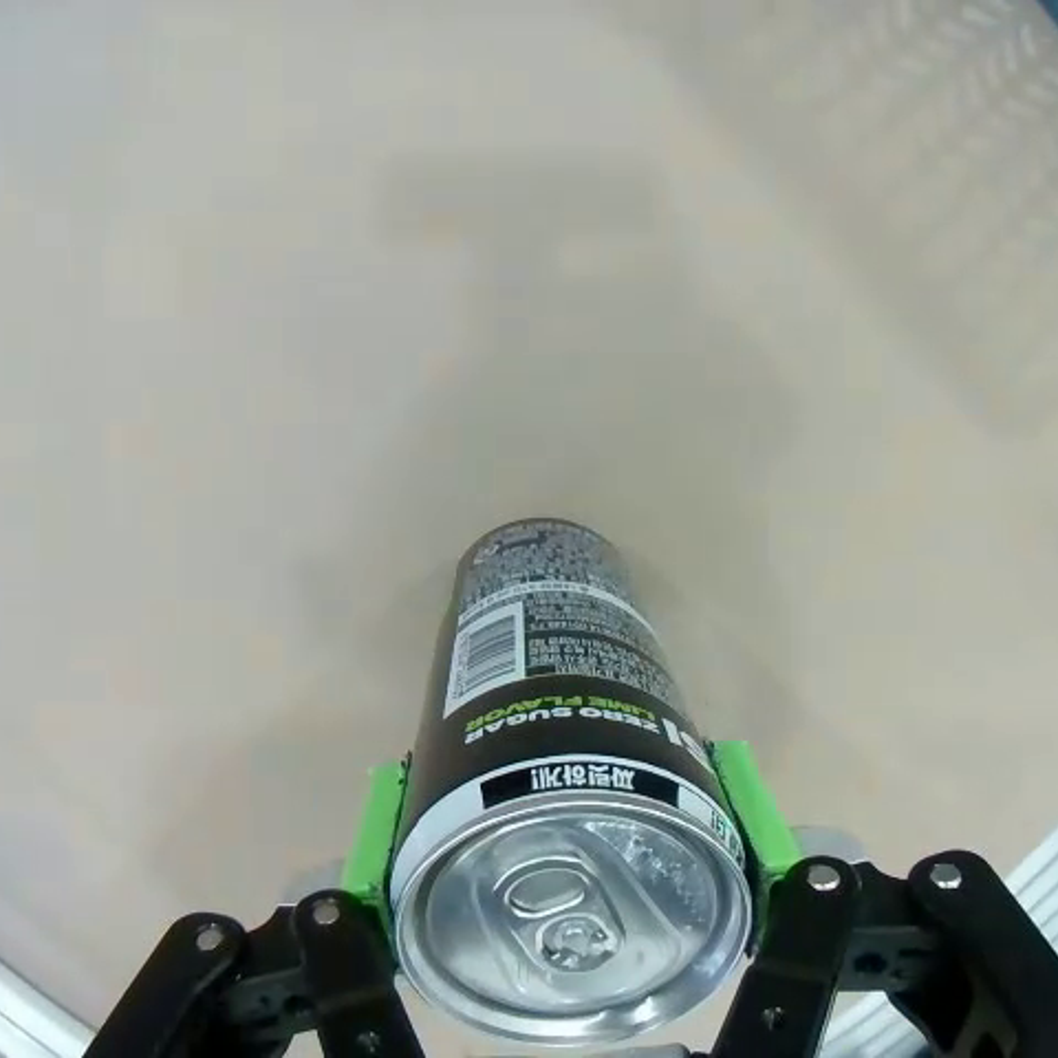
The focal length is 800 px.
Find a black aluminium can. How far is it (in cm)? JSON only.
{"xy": [569, 891], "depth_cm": 10.7}
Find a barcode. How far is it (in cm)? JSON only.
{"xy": [488, 660], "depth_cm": 14.1}
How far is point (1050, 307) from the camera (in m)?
0.234
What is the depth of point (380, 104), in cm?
20.6
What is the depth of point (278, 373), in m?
0.226
